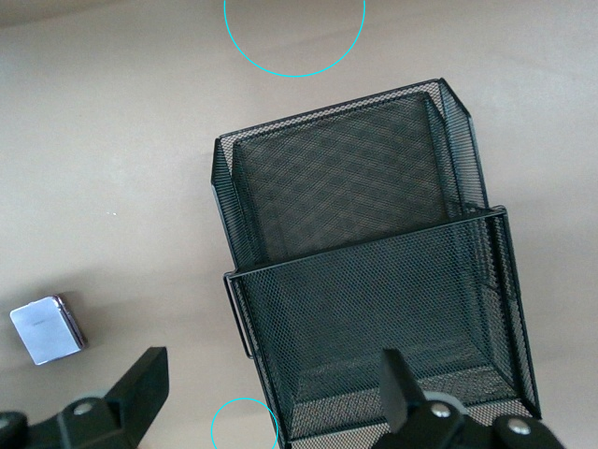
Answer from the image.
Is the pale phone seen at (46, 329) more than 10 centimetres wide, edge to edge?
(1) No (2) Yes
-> (1) No
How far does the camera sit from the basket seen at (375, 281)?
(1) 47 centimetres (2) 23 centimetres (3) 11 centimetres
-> (1) 47 centimetres
